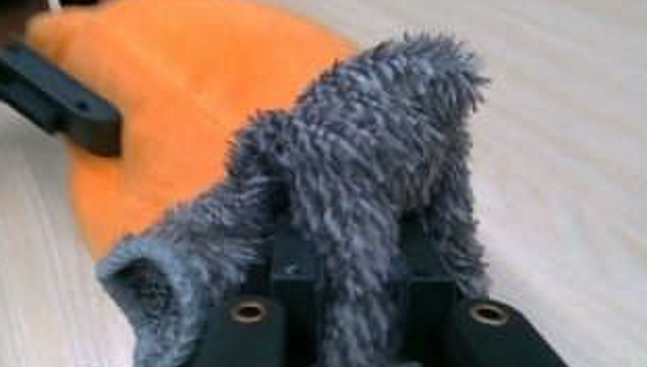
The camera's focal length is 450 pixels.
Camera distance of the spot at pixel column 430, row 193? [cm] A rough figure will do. 9 centimetres.
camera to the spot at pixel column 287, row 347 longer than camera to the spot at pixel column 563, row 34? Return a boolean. False
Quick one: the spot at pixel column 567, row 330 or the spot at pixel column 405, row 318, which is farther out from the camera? The spot at pixel column 567, row 330.
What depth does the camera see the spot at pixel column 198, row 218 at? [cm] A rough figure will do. 9 centimetres.
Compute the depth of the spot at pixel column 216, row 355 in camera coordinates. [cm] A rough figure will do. 6 centimetres.
